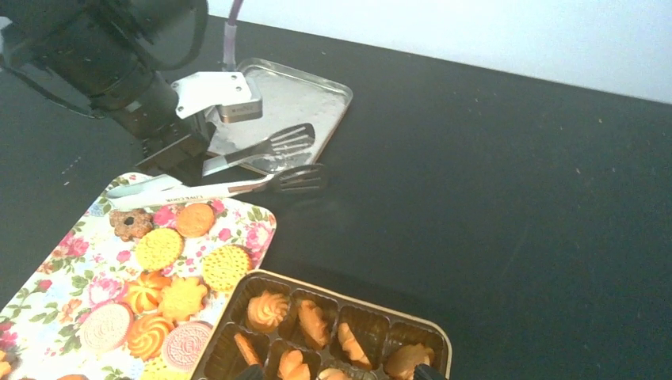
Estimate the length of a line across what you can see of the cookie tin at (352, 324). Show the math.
Physical size ~ 17.3 cm
Edges: (216, 324), (436, 324)
Apparent size = 436 - 216 = 220 px
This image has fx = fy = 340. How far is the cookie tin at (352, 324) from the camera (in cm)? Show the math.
Distance = focal length * physical size / apparent size = 340 * 17.3 / 220 = 26.7 cm
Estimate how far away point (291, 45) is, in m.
0.583
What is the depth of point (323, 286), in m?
0.343
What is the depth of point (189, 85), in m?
0.308
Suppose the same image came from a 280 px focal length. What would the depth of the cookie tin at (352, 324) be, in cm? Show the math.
Distance = focal length * physical size / apparent size = 280 * 17.3 / 220 = 22.0 cm
